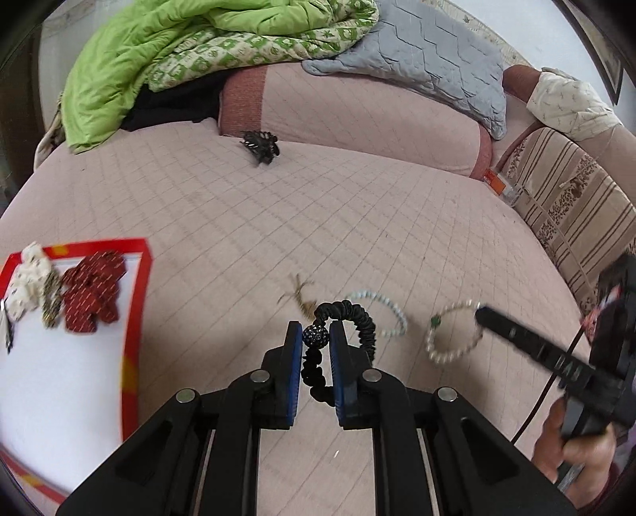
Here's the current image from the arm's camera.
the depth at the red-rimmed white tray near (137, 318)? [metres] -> 0.17 m.
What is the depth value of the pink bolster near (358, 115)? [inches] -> 19 in.
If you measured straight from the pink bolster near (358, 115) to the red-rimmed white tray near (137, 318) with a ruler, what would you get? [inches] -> 22 in.
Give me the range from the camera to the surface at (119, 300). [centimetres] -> 18 cm.
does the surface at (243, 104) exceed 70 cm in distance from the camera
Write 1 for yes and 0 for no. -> 0
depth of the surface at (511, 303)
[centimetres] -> 30 cm.
